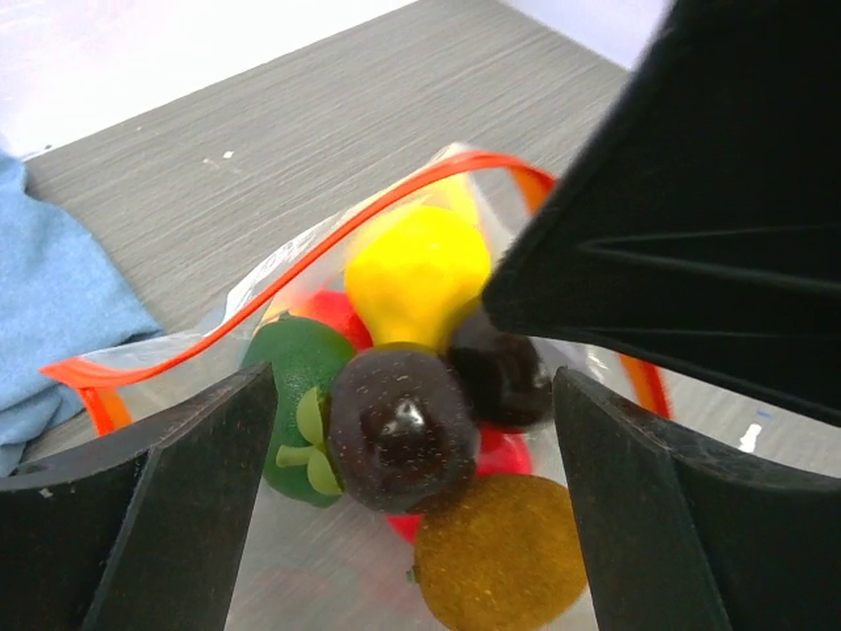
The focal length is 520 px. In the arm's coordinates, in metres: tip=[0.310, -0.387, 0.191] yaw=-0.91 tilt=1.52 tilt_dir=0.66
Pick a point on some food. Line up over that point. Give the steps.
Food: pixel (404, 430)
Going straight down, the gripper lands at: (411, 413)
Gap right in the image ≈ -0.003 m
Gap up in the image ≈ -0.005 m
Image right, in the arm's axes = (cos(yaw), sin(yaw)) = (cos(-0.91), sin(-0.91)) = (0.614, -0.790)
Image up, in the arm's axes = (-sin(yaw), cos(yaw)) = (0.790, 0.614)
Move = gap right × image right + gap up × image up = -0.003 × (0.614, -0.790) + (-0.005) × (0.790, 0.614) = (-0.006, -0.001) m
Goal = tip + move = (0.310, -0.387) + (-0.006, -0.001) = (0.304, -0.388) m
Distance to move = √((-0.006)² + (-0.001)²) = 0.006 m
Lined up before the move (within 0.02 m)? 0.006 < 0.02, so yes
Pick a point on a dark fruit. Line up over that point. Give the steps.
Dark fruit: pixel (506, 380)
Going straight down, the gripper lands at: (411, 413)
Gap right in the image ≈ 0.033 m
Gap up in the image ≈ 0.017 m
Image right, in the arm's axes = (cos(yaw), sin(yaw)) = (cos(-0.91), sin(-0.91)) = (0.614, -0.790)
Image up, in the arm's axes = (-sin(yaw), cos(yaw)) = (0.790, 0.614)
Move = gap right × image right + gap up × image up = 0.033 × (0.614, -0.790) + 0.017 × (0.790, 0.614) = (0.034, -0.016) m
Goal = tip + move = (0.310, -0.387) + (0.034, -0.016) = (0.344, -0.403) m
Distance to move = √(0.034² + (-0.016)²) = 0.038 m
Lined up before the move (within 0.02 m)? 0.038 ≥ 0.02, so no
